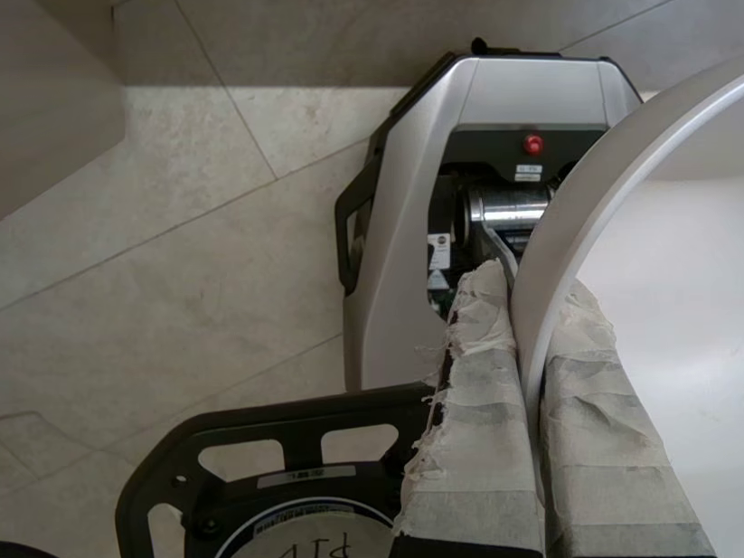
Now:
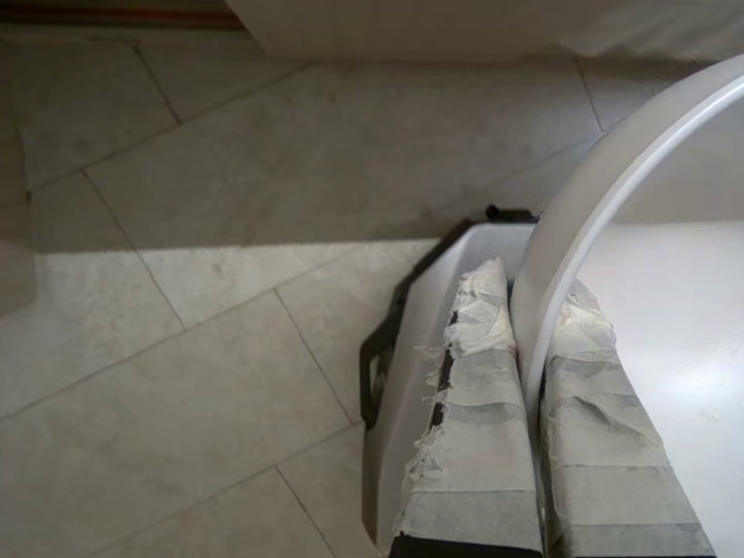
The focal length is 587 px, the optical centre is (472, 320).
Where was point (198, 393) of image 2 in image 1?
[287, 248]
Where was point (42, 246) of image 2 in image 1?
[126, 76]
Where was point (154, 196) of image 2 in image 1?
[246, 23]
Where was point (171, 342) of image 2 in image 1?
[261, 192]
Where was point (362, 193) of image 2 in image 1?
[469, 32]
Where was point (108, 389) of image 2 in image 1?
[194, 241]
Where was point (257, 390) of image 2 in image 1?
hidden
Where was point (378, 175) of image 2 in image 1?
[487, 12]
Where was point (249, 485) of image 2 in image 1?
[335, 344]
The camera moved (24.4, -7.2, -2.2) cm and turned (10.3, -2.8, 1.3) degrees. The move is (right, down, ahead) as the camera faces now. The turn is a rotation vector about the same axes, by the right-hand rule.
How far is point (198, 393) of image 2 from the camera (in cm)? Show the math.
Match in image 1: (287, 248)
Lens distortion: small
Without the rotation = (287, 248) rotated by (-10.3, 2.8, -1.3) degrees = (319, 358)
Parallax in x = 319 - 198 = 121 px
Pixels from centre = 319 - 472 = -153 px
Depth = (focal length * move right - pixels from centre * move ahead) / parallax = (587 * 24.4 - (-153) * (-2.2)) / 121 = (14322.8 - 336.6) / 121 = 13986.2 / 121 = 115.6 cm
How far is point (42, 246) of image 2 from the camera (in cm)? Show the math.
Match in image 1: (126, 76)
Lens distortion: small
Without the rotation = (126, 76) rotated by (-10.3, 2.8, -1.3) degrees = (177, 204)
Parallax in x = 177 - 42 = 135 px
Pixels from centre = 177 - 472 = -295 px
Depth = (focal length * move right - pixels from centre * move ahead) / parallax = (587 * 24.4 - (-295) * (-2.2)) / 135 = (14322.8 - 649) / 135 = 13673.8 / 135 = 101.3 cm
